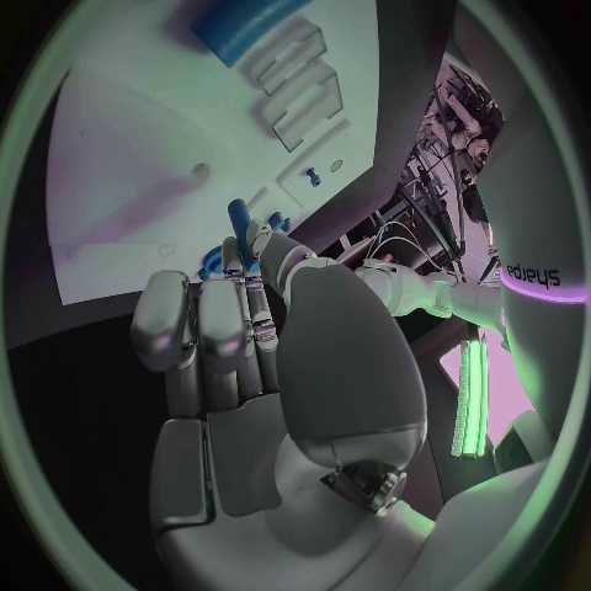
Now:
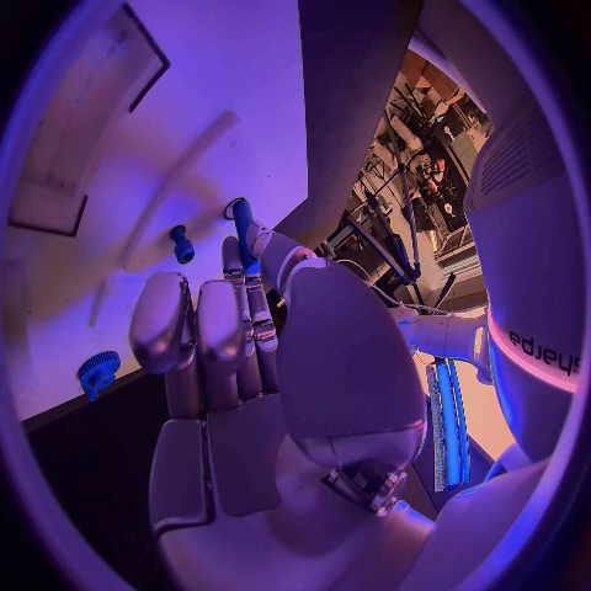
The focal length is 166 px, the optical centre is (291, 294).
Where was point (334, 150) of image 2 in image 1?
[391, 137]
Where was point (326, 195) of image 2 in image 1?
[385, 167]
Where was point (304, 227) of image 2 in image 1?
[367, 190]
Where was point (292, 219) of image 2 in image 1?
[360, 181]
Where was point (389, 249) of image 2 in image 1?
[439, 225]
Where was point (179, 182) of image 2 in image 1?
[319, 147]
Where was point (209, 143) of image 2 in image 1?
[335, 132]
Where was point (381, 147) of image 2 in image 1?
[438, 125]
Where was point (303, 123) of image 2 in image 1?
[374, 123]
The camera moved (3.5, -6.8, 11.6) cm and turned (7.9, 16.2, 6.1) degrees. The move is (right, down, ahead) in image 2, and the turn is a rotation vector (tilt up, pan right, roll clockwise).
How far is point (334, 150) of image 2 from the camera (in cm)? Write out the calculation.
Same point in image 1: (391, 137)
Lens distortion: too large to triangulate
Depth by eye: about 17.6 cm
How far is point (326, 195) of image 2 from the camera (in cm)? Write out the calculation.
Same point in image 1: (385, 167)
Lens distortion: too large to triangulate
Depth by eye: about 28.0 cm
